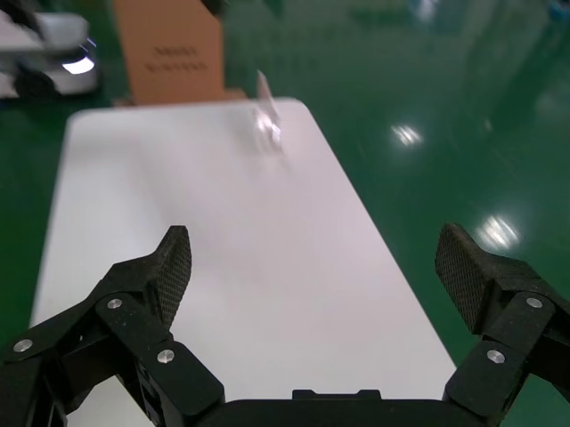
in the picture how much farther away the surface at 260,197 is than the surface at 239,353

189 mm

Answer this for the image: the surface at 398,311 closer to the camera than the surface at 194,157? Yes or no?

Yes

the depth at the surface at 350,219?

675 mm

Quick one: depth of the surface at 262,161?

771 mm

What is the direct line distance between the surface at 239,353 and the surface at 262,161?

386 mm

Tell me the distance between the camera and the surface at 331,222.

670 mm

